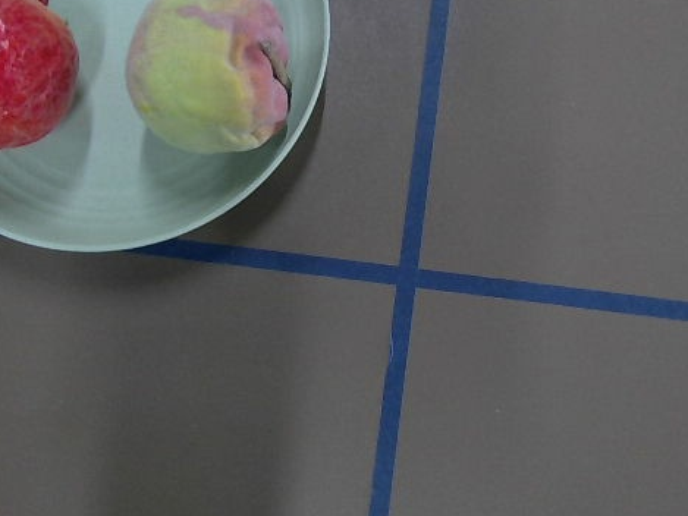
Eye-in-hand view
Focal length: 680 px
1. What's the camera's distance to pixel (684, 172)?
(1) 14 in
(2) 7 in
1
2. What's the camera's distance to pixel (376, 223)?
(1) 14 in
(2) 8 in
1
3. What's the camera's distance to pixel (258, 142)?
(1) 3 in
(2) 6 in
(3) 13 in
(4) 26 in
3
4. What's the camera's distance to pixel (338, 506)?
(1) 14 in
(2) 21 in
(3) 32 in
1
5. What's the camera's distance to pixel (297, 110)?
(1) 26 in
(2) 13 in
2
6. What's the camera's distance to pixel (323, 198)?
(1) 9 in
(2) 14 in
2
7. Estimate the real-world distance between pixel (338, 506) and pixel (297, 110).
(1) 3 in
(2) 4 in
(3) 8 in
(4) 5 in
3
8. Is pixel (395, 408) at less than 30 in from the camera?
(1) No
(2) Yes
2
